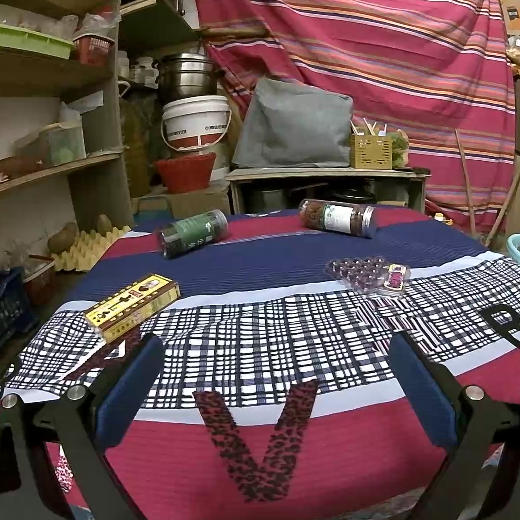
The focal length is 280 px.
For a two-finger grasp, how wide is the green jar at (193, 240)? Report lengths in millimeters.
Approx. 58 millimeters.
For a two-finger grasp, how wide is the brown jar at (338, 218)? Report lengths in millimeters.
Approx. 55 millimeters.
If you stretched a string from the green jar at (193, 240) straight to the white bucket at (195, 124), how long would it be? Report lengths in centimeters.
Approx. 75.8 centimeters.
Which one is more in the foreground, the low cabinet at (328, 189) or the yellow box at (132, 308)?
The yellow box.
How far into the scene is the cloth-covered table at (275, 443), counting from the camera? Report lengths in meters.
Approx. 0.155 meters.
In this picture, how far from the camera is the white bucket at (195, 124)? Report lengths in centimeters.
Approx. 99.8 centimeters.
